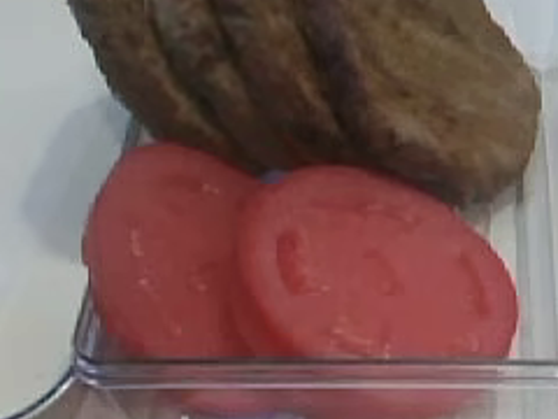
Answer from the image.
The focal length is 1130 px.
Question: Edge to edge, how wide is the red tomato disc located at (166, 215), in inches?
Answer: 1.6 in

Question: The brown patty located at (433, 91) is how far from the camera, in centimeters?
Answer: 35.7 cm

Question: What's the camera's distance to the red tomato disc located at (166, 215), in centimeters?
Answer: 30.8 cm

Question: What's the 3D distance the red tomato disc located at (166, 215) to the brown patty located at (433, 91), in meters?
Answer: 0.098 m

